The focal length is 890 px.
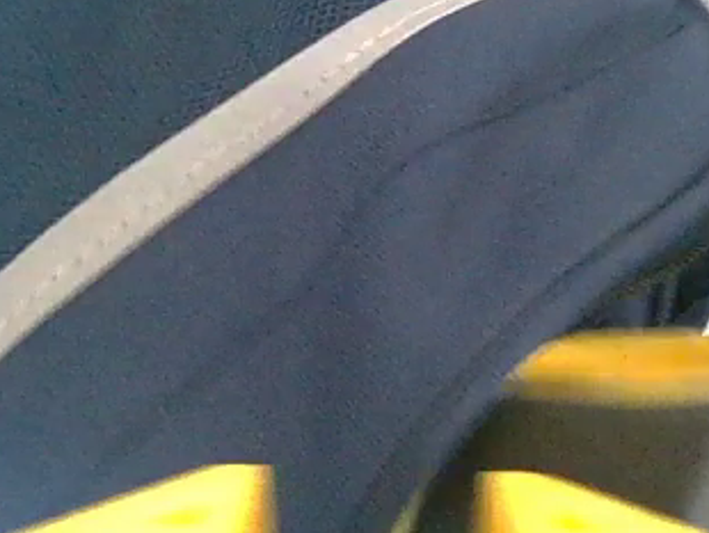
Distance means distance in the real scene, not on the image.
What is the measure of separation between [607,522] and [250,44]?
13.3 cm

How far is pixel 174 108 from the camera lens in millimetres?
177

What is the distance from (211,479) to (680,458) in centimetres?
4.9

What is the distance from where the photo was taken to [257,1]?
0.185 metres

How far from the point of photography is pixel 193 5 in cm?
18.0

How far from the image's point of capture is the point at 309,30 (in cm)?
18.8

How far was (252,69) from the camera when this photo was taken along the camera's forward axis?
0.183 m

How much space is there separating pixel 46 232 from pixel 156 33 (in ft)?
0.155

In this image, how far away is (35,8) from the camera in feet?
0.551

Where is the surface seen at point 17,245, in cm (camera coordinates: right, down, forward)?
(-6.2, -0.4, 16.4)

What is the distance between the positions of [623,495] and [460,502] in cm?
2.4

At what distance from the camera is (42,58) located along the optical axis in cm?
16.8

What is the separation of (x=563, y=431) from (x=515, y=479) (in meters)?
0.021

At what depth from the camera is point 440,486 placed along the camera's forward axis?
0.121 metres

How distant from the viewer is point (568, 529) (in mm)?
79

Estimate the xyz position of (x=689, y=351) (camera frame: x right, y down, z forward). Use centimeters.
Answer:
(6.2, 1.6, 16.5)

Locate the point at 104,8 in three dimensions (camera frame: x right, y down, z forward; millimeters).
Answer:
(-49, -50, 173)
